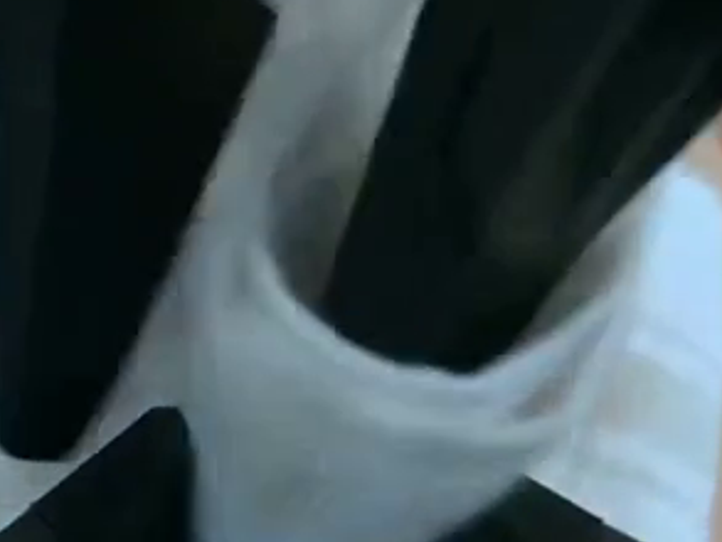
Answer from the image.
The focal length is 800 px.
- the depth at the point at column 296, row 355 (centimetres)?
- Approximately 7 centimeters.
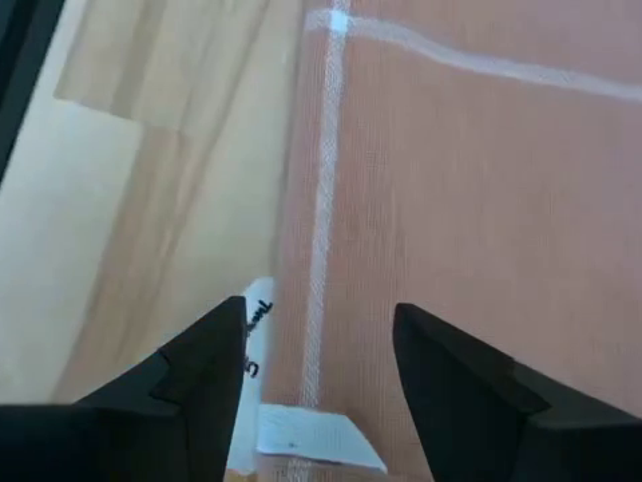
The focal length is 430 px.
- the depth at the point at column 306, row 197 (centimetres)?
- Approximately 15 centimeters.
